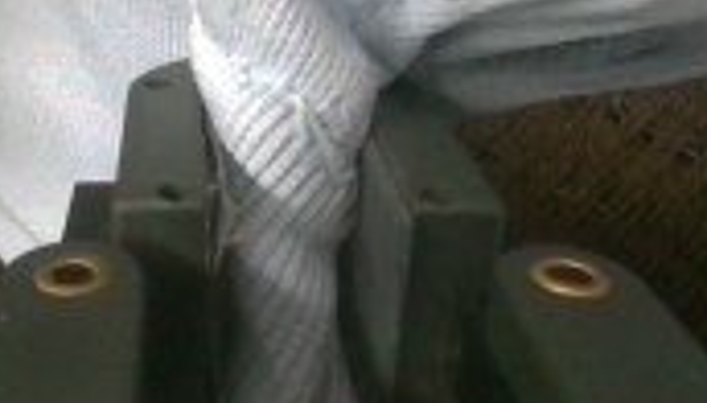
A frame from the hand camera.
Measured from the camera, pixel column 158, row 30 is 4 inches away.
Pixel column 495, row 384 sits 3 inches from the camera.
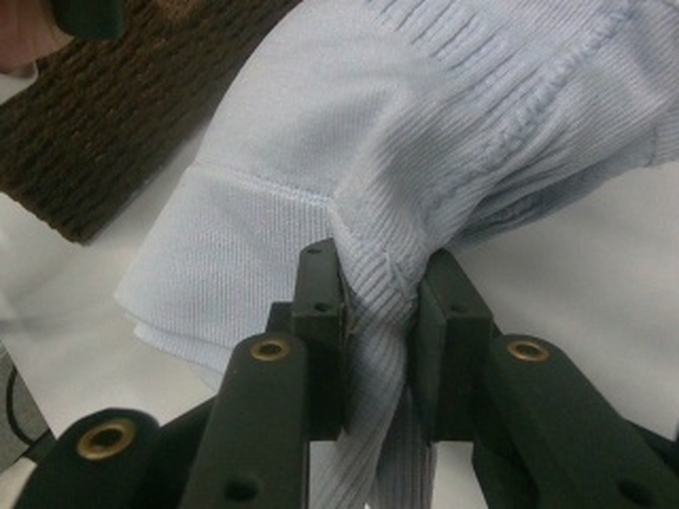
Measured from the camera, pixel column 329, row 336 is 3 inches away.
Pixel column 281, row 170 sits 4 inches from the camera.
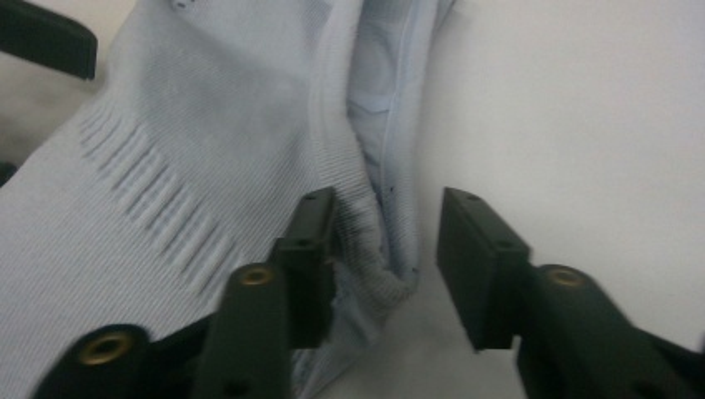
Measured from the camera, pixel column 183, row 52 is 7 inches away.
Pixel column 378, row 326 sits 5 inches from the camera.
